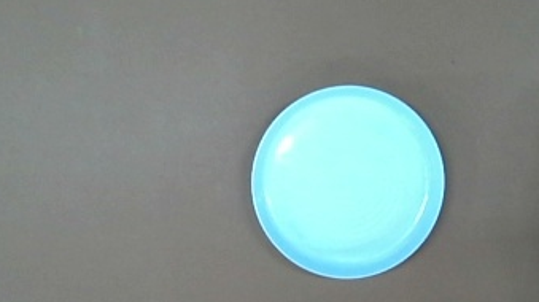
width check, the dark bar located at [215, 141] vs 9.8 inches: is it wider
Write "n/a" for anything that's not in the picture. n/a
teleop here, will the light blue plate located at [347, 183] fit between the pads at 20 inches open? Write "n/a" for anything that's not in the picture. yes
